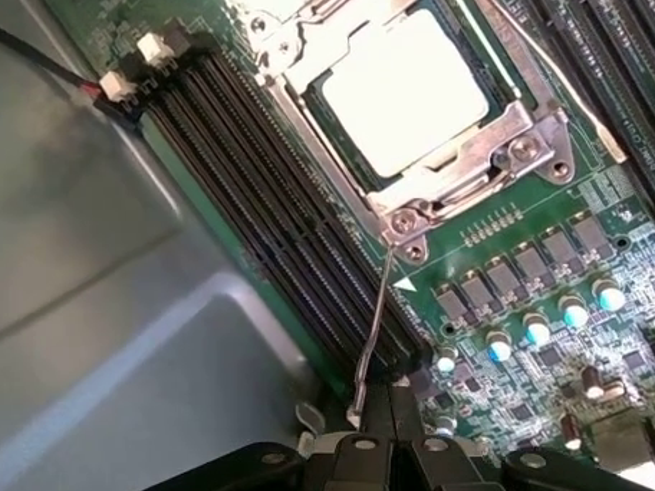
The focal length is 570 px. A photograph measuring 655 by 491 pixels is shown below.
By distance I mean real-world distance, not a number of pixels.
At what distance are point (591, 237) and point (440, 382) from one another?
80 mm

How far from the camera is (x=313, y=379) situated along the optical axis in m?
0.23

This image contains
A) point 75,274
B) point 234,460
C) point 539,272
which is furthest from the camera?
point 539,272

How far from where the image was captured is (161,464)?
6.21 inches

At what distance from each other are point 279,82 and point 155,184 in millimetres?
61

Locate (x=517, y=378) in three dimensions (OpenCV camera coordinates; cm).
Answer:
(7.1, 5.0, 20.8)

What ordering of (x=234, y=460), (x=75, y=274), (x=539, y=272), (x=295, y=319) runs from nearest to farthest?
(x=234, y=460)
(x=75, y=274)
(x=539, y=272)
(x=295, y=319)

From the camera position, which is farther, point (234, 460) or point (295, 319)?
point (295, 319)

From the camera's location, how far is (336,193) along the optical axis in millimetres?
203

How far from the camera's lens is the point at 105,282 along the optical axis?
0.17m

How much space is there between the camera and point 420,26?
17.0cm

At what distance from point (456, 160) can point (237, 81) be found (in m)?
0.08

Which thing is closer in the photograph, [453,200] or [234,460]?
[234,460]

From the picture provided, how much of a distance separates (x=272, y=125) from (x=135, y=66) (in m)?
0.05

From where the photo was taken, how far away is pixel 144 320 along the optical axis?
6.92 inches

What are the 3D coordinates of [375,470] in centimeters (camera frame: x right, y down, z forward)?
(0.9, 4.0, 10.0)

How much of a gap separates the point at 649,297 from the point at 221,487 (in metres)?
0.16

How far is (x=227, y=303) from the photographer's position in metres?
0.22

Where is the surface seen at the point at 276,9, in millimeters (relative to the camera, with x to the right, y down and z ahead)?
(-17, -78, 187)

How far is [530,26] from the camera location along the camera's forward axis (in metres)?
0.17

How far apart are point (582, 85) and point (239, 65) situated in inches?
4.41

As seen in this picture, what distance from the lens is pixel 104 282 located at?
17.1 cm

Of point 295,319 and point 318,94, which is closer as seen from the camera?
point 318,94
